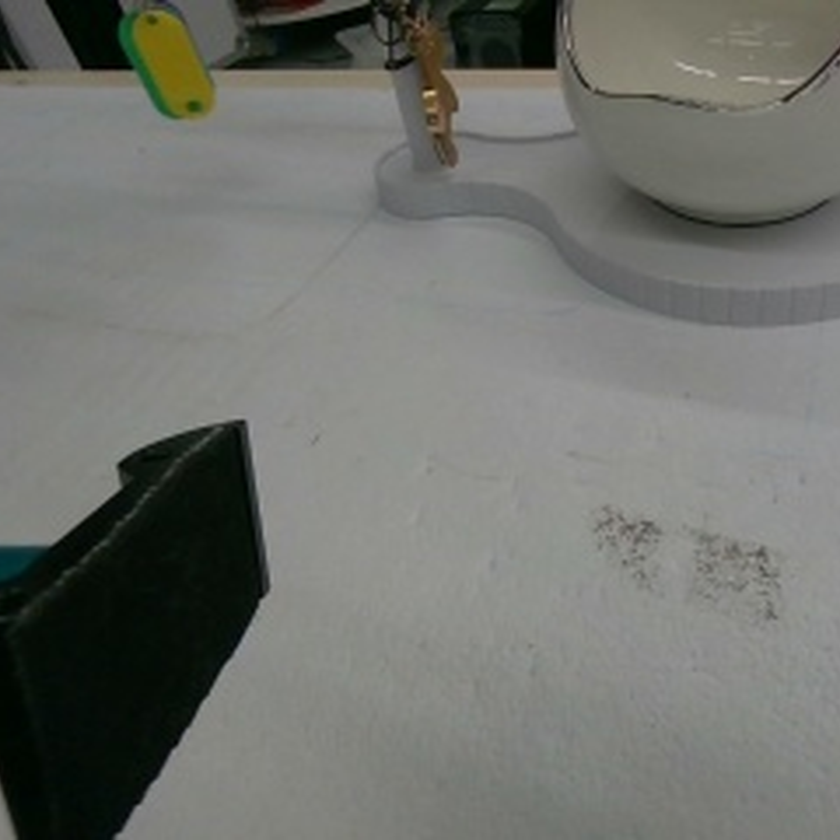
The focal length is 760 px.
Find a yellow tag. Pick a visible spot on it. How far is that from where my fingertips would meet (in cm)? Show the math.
Where the fingertips would meet: pixel (598, 463), depth ≈ 11.2 cm
Yellow tag: pixel (155, 36), depth ≈ 32.1 cm
Ahead = object depth − fingertip depth = 32.1 − 11.2 = 20.9 cm
Right of the fingertips ≈ -17.1 cm
Down from the fingertips ≈ -16.9 cm
Total distance = √(ahead² + right² + down²) = √(20.9² + (-17.1)² + (-16.9)²) = 31.9 cm
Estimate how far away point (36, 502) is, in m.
0.242
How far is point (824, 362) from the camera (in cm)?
24.1
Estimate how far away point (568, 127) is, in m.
0.388
